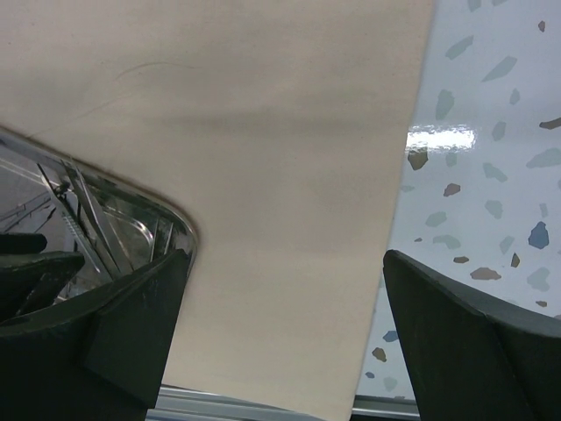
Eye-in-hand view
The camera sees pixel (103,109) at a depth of 9.2 inches.
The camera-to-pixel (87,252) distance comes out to 11.8 inches.
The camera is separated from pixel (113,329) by 3.4 inches.
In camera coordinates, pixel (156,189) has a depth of 10.2 inches.
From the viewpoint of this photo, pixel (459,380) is 3.3 inches away.
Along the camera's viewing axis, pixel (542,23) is 6.9 inches out.
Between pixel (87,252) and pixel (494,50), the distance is 13.1 inches.
